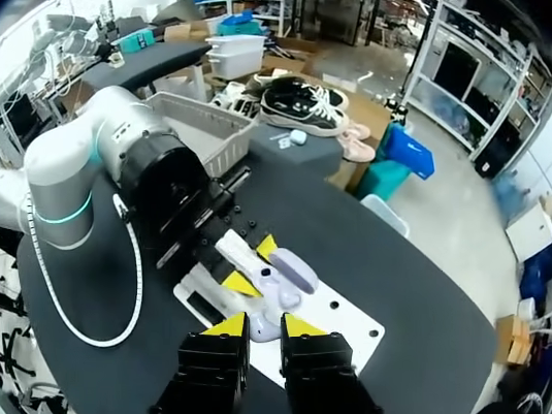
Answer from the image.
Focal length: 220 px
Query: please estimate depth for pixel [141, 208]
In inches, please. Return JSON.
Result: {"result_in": 5.9}
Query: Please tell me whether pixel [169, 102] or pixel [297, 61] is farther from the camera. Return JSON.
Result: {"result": "pixel [297, 61]"}
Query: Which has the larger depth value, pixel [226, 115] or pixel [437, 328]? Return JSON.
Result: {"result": "pixel [226, 115]"}
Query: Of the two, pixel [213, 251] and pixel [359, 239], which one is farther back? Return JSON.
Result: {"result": "pixel [359, 239]"}
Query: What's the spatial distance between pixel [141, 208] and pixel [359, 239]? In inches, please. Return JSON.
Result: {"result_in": 13.2}
